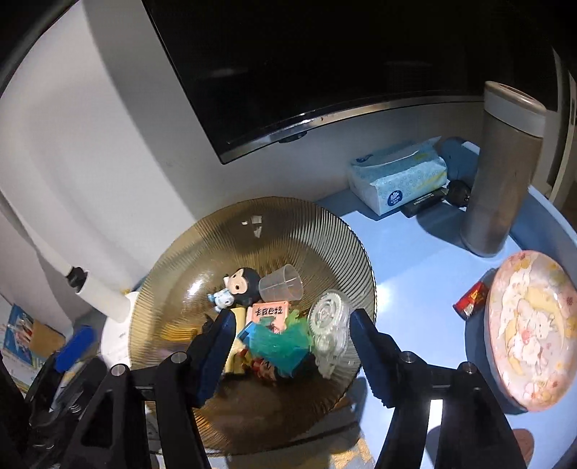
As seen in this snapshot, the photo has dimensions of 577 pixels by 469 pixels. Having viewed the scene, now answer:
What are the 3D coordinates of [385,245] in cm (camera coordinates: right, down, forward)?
(11.9, -1.3, 26.2)

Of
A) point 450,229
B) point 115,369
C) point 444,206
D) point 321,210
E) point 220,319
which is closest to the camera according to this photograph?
point 115,369

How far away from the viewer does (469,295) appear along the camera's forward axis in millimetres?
179

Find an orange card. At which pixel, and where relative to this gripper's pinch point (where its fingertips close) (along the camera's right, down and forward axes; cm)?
(269, 312), offset (-2.4, 2.3, 9.6)

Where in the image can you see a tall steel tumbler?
[501,180]

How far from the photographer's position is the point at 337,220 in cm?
20.7

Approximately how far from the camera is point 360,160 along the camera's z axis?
29.6cm

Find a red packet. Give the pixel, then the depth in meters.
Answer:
(472, 299), 0.174 meters

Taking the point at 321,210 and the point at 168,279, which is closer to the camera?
the point at 321,210

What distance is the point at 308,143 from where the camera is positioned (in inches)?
10.63

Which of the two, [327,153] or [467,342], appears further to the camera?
[327,153]

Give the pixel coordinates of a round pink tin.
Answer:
[530, 336]

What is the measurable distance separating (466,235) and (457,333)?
0.417 ft

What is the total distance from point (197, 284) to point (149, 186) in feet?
0.500

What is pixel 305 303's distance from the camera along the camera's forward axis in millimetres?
235

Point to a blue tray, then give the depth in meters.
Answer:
[415, 253], 0.242 meters

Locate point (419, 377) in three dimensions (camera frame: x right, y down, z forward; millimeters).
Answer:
(45, 43, 60)

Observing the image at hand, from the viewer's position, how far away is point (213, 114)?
0.132 meters

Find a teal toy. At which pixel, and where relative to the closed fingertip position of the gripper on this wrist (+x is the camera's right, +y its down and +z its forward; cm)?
(281,343), offset (-0.9, 3.6, 4.5)

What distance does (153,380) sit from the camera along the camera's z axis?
2.45 inches

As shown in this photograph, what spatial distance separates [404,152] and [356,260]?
0.185 metres

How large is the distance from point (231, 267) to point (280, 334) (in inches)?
5.73

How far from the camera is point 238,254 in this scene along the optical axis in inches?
11.72
